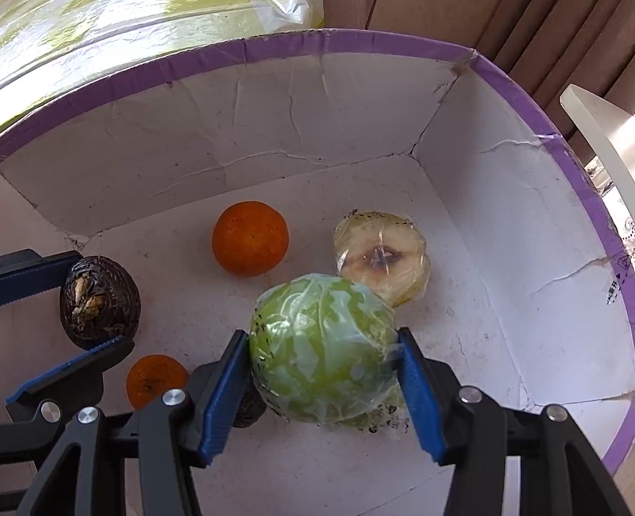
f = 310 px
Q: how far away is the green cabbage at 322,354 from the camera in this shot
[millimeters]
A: 92 millimeters
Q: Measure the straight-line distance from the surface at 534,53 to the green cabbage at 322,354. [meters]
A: 0.667 meters
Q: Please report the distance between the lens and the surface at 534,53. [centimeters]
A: 39.1 centimeters
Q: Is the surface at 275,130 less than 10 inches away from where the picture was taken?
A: yes
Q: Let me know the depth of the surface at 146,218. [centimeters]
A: 19.6 centimeters
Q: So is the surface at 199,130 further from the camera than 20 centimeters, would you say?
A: no
